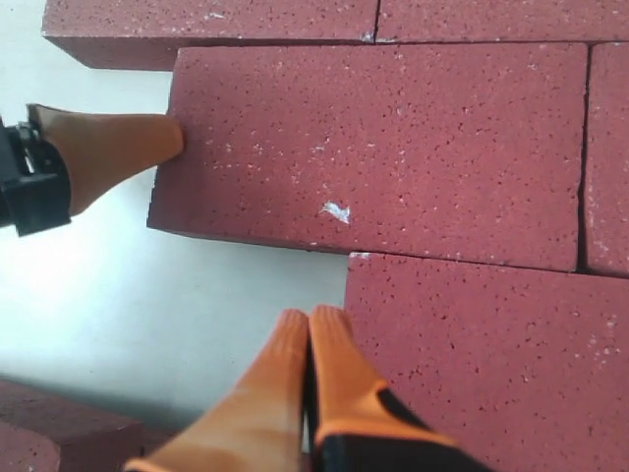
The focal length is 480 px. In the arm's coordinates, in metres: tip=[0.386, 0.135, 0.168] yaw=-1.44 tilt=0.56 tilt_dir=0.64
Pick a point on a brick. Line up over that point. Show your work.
Brick: pixel (446, 147)
Where the gripper would land: (383, 309)
Error right in the image ~ 0.032 m
Error up in the image ~ 0.086 m
Image right, in the arm's axes = (cos(yaw), sin(yaw)) = (cos(-1.44), sin(-1.44)) = (0.130, -0.991)
Image up, in the arm's axes = (-sin(yaw), cos(yaw)) = (0.991, 0.130)
Move = error right * image right + error up * image up = 0.032 * (0.130, -0.991) + 0.086 * (0.991, 0.130) = (0.089, -0.021) m
Goal = tip + move = (0.386, 0.135) + (0.089, -0.021) = (0.475, 0.114) m
Length of the move = sqrt(0.089**2 + (-0.021)**2) = 0.091 m
Already lined up (within 0.02 m)? 0.091 >= 0.02, so no
